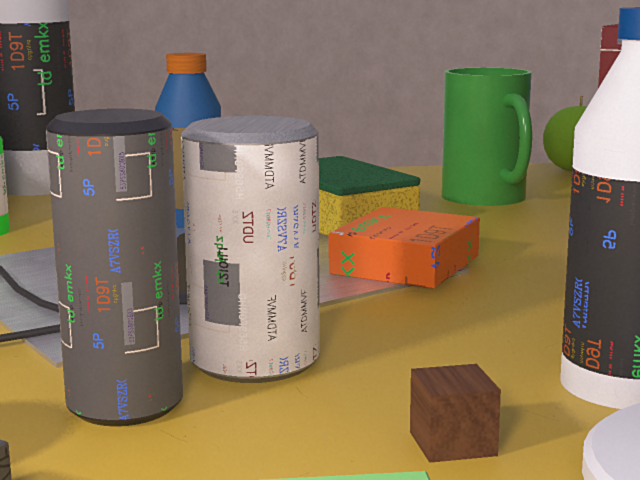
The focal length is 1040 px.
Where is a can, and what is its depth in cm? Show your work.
Pixel: (252, 246)
Edges: (249, 116), (251, 382)
Size in the image = √((251 − 249)² + (382 − 116)²) = 266 px
Actual size ≈ 13.0 cm
Depth = focal length × actual size / size in the image = 1040 × 13.0 / 266 = 50.8 cm
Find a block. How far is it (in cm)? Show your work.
Pixel: (454, 412)
Edges: (455, 365), (455, 459)
Size in the image = 459 − 365 = 94 px
Actual size ≈ 4.0 cm
Depth = focal length × actual size / size in the image = 1040 × 4.0 / 94 = 44.3 cm
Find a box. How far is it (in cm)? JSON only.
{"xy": [404, 246], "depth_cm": 64.3}
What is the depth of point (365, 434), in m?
0.449
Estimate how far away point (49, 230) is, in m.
0.801
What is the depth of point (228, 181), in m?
0.476
